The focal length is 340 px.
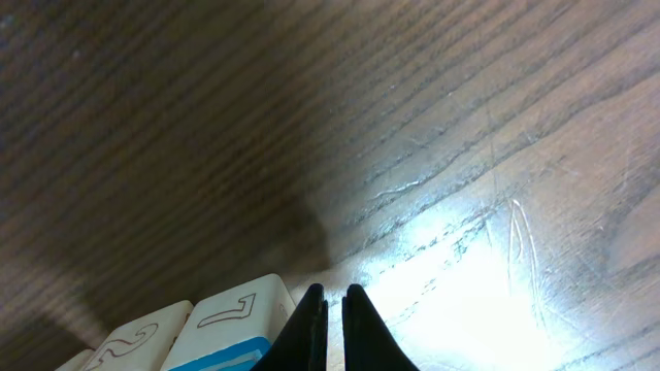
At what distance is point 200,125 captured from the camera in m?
0.096

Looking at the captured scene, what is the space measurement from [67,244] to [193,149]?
50mm

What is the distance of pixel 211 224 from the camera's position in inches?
4.06

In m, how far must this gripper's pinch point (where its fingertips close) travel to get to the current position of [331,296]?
0.018

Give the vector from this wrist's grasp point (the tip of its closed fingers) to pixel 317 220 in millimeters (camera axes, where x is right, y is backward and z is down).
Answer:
(-4, -10, -23)

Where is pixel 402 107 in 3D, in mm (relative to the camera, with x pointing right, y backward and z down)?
(20, -98, -23)

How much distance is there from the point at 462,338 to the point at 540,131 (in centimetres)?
7.6

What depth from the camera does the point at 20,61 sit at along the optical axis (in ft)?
0.290

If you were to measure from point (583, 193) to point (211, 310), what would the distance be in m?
0.124

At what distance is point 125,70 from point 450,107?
0.302ft

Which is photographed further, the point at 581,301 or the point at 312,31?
the point at 581,301

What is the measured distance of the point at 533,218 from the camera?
11.0 centimetres

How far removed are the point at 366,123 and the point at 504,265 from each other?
0.068 m

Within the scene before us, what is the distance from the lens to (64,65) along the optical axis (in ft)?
0.293

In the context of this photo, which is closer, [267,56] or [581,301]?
[267,56]

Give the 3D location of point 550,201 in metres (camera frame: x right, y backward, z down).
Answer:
(0.071, -0.109, 0.005)

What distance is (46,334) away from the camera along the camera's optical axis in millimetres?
109

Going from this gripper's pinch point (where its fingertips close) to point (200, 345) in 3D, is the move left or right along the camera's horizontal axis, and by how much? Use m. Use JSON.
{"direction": "left", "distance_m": 0.034}

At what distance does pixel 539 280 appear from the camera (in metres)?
0.116

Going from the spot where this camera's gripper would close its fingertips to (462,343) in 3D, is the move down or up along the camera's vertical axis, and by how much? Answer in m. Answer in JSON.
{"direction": "down", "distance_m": 0.024}

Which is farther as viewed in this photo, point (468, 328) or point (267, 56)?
point (468, 328)

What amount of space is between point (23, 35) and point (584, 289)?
0.190 metres

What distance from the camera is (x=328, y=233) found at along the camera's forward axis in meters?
0.106

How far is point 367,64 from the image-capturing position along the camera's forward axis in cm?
9.4

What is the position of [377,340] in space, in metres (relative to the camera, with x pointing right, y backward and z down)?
(0.009, -0.063, 0.029)
